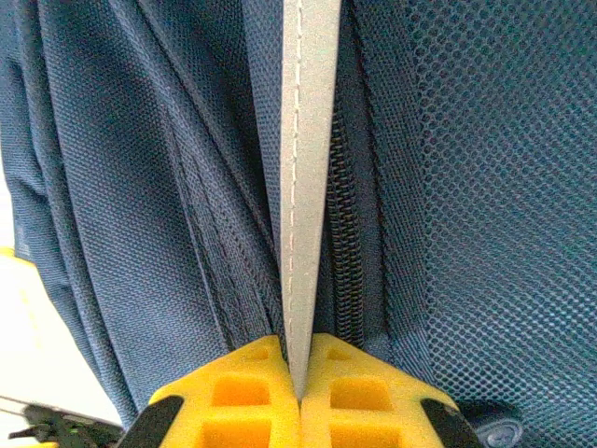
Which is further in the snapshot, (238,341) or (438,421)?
(238,341)

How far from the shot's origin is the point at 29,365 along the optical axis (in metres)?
0.45

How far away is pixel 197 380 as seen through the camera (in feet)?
0.22

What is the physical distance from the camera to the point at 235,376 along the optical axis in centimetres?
7.1

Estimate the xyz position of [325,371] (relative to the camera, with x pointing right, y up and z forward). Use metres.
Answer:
(0.006, -0.029, 0.072)

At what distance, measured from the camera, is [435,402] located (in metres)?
0.06

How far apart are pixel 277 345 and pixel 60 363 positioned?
463mm

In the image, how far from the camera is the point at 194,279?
0.10 meters

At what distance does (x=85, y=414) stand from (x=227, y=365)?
0.53m

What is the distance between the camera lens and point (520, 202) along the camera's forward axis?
8.8cm

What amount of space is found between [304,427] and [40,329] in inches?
18.10

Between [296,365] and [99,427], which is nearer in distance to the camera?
[296,365]

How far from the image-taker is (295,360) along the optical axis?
69 millimetres

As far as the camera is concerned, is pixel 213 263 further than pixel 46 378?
No

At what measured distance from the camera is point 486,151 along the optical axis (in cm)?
8.4

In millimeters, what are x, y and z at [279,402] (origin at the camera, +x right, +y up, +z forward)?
(-3, -30, 62)

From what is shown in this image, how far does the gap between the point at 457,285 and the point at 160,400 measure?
74mm

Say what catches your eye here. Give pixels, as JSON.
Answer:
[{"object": "zipper", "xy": [350, 234]}]
